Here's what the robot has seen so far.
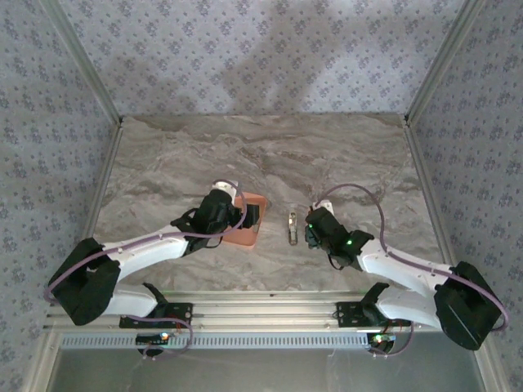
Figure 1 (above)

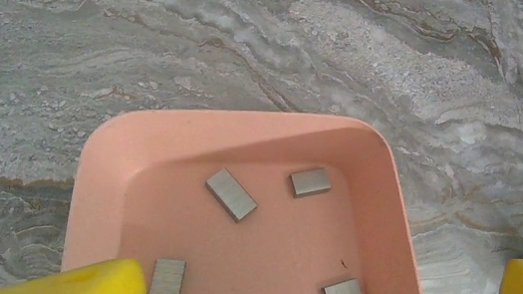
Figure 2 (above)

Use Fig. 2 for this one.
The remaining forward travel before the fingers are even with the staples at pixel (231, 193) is nine centimetres.
